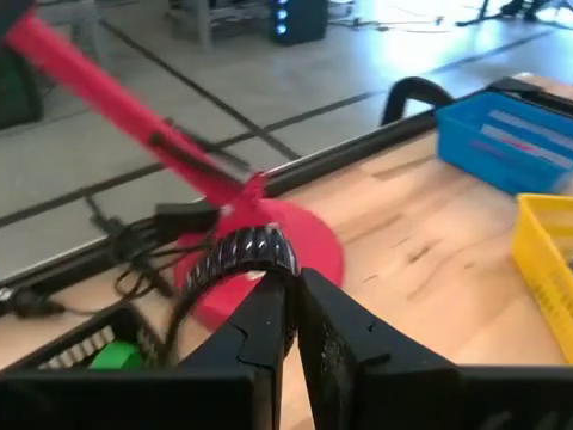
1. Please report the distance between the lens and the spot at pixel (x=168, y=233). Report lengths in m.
0.327 m.
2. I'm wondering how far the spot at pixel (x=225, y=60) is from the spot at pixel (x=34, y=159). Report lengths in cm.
They're about 175.4 cm apart.
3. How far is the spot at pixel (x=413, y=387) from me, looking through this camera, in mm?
44 mm, roughly.
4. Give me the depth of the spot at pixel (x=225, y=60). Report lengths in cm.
317.0 cm, roughly.
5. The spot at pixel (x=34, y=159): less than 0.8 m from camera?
no
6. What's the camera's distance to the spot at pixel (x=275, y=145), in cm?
It's roughly 217.8 cm from the lens.
